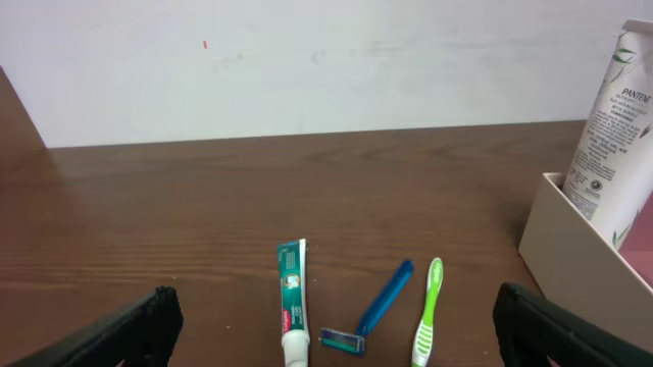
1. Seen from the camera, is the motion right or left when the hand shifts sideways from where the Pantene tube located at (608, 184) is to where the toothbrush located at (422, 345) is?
left
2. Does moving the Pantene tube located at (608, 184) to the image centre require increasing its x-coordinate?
no
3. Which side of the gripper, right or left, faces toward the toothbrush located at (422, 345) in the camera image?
right
